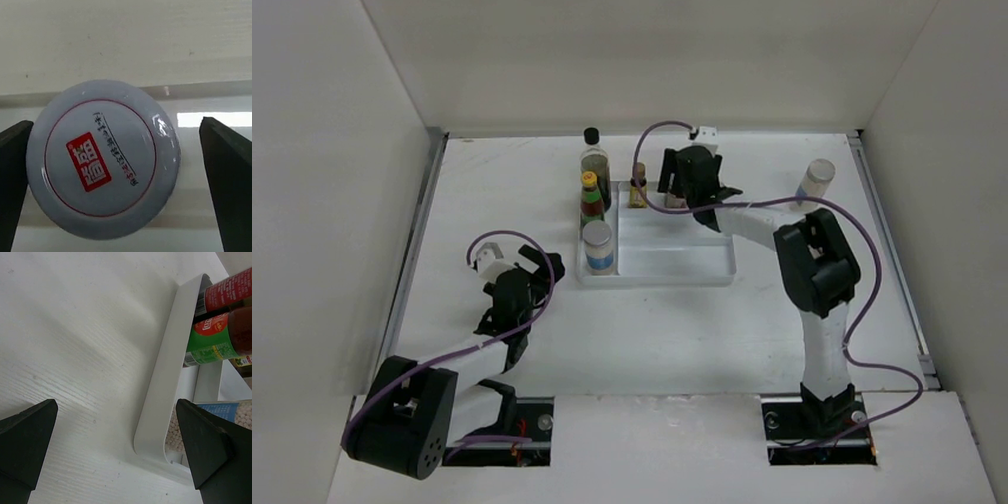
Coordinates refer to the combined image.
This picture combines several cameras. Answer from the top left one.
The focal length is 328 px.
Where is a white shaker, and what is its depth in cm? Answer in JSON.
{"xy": [103, 158], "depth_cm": 12.3}
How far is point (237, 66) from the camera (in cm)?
22.0
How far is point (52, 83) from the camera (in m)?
0.241
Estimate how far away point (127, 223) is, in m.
0.118
